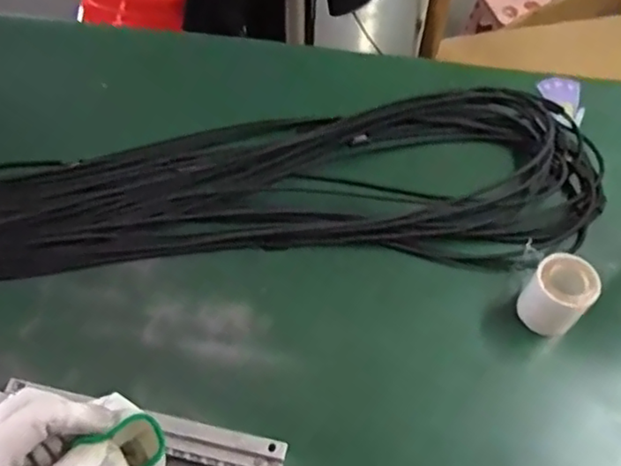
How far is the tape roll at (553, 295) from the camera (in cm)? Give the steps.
Edges: (586, 260), (525, 327)
Actual span ≈ 6.8 cm
Span in pixels = √((586 − 525)² + (327 − 260)²) = 91 px
Focal length ≈ 610 px
Depth = focal length × actual span / span in pixels = 610 × 6.8 / 91 = 45.6 cm
